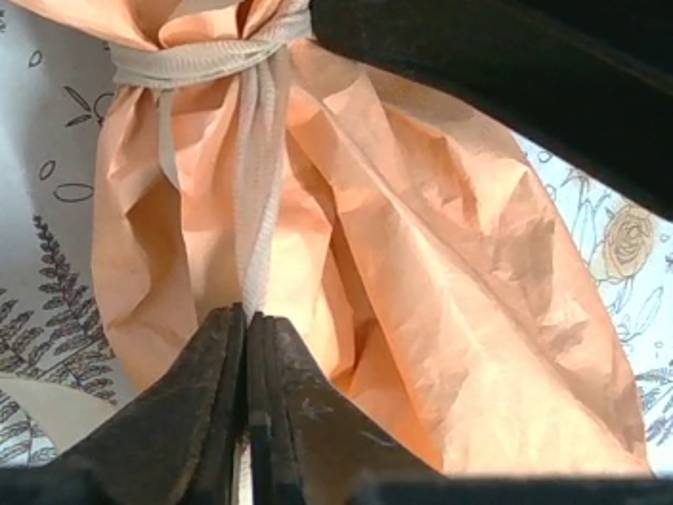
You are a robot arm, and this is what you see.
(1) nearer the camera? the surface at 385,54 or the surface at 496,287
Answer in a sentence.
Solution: Out of the surface at 385,54 and the surface at 496,287, closest to the camera is the surface at 385,54.
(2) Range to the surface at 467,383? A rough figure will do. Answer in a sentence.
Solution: The picture puts the surface at 467,383 at a depth of 17 cm.
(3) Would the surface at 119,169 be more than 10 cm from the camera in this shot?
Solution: yes
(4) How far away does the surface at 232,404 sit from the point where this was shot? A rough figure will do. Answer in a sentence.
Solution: The picture puts the surface at 232,404 at a depth of 11 cm.
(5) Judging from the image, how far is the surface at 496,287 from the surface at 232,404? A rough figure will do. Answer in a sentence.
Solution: A straight line from the surface at 496,287 to the surface at 232,404 would be 10 cm long.
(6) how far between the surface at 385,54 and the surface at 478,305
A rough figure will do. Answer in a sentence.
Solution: A string stretched from the surface at 385,54 to the surface at 478,305 would measure 5 cm.
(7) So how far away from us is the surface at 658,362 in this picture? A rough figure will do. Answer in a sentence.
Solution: The camera's distance to the surface at 658,362 comes out to 32 cm.
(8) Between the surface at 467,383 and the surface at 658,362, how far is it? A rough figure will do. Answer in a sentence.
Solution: Going straight from the surface at 658,362 to the surface at 467,383 covers 18 cm.
